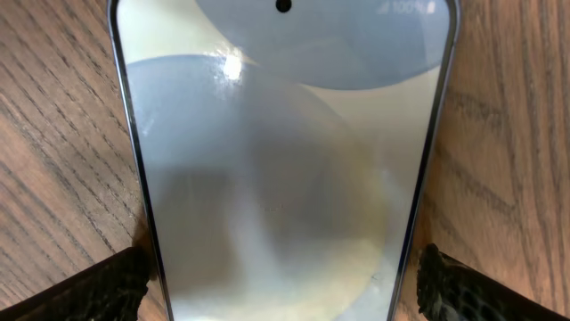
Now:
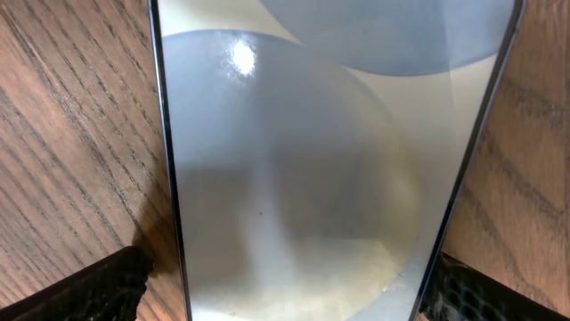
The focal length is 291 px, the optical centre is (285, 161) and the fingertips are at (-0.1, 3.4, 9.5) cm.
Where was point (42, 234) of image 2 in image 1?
[15, 260]
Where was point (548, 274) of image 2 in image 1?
[508, 267]
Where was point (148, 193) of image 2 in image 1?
[116, 213]
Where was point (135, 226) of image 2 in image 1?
[106, 246]
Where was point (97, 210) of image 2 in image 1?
[67, 233]
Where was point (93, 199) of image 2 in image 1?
[62, 222]
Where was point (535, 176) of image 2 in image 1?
[484, 175]
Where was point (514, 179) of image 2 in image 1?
[464, 179]
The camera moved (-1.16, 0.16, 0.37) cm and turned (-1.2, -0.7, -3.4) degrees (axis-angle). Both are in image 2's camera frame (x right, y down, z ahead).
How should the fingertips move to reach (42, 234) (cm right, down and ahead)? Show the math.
Match in image 1: (15, 260)
Lens distortion: small
With the camera's turn undone = (15, 260) rotated by (1.2, 0.7, 3.4) degrees = (18, 236)
Parallax in x = 18 - 42 = -24 px
Pixels from centre = 18 - 285 = -267 px
Depth = (focal length * move right - pixels from centre * move ahead) / parallax = (291 * (-1.16) - (-267) * 0.37) / (-24) = (-337.56 - (-98.79)) / (-24) = -238.77 / (-24) = 9.9 cm
Right of the camera: about -8.4 cm
Down from the camera: about 2.6 cm
From the fingertips = (right, down, depth) - fingertips = (-8.4, 2.6, 9.9) - (-0.1, 3.4, 9.5) = (-8.3, -0.8, 0.4) cm
Between the fingers? no
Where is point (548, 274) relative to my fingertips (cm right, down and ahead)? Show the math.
Match in image 1: (508, 267)
Lens distortion: small
With the camera's turn undone = (508, 267) rotated by (1.2, 0.7, 3.4) degrees = (505, 274)
Parallax in x = 505 - 548 = -43 px
Pixels from centre = 505 - 285 = 220 px
Depth = (focal length * move right - pixels from centre * move ahead) / parallax = (291 * (-1.16) - 220 * 0.37) / (-43) = (-337.56 - 81.4) / (-43) = -418.96 / (-43) = 9.7 cm
Right of the camera = (x - centre x) * depth / focal length = (548 - 285) * 9.7 / 291 = 8.8 cm
Down from the camera = (y - centre y) * depth / focal length = (274 - 161) * 9.7 / 291 = 3.8 cm
From the fingertips = (right, down, depth) - fingertips = (8.8, 3.8, 9.7) - (-0.1, 3.4, 9.5) = (8.9, 0.4, 0.2) cm
Between the fingers? no
